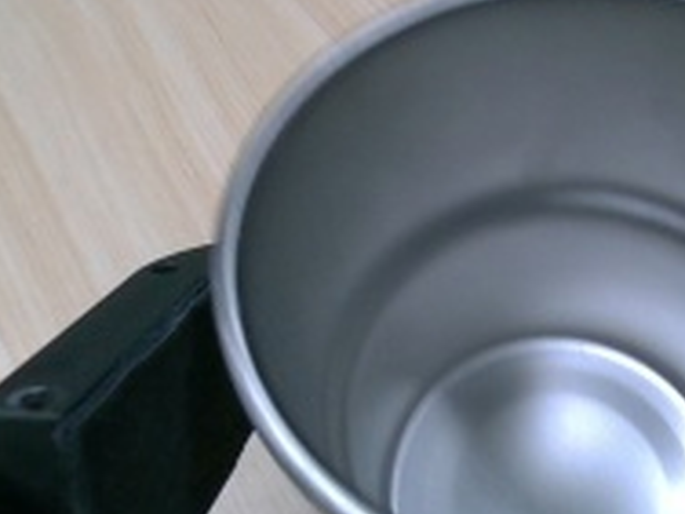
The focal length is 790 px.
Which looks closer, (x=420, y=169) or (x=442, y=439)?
(x=420, y=169)

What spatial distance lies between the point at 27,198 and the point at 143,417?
0.484 ft

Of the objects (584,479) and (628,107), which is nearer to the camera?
(628,107)

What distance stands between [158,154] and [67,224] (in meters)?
0.027

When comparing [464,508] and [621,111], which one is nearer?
[621,111]

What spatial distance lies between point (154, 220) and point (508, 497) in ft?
0.370

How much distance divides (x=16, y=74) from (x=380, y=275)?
0.553ft

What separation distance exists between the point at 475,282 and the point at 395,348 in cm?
1.5

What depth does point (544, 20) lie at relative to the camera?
0.088 meters

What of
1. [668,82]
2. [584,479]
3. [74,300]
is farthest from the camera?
[74,300]

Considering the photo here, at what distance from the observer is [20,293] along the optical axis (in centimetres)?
19.0

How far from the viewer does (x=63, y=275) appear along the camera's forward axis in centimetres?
19.1

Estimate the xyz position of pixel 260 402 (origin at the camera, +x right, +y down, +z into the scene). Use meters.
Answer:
(-0.006, 0.011, 0.064)

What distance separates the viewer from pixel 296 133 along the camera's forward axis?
0.270 ft

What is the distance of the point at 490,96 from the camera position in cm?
10.9

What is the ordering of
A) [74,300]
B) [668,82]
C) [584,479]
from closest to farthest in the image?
[668,82] → [584,479] → [74,300]

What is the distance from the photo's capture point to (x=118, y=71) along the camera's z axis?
0.230 metres

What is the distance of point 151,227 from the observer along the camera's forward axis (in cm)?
19.6

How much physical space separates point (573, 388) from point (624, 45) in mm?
56

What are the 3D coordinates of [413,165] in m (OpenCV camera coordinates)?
(0.009, -0.011, 0.096)

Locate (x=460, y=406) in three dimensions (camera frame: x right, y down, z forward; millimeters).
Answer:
(19, 24, 126)

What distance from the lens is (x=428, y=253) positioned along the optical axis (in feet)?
0.350

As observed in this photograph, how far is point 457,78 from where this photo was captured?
10.4 cm
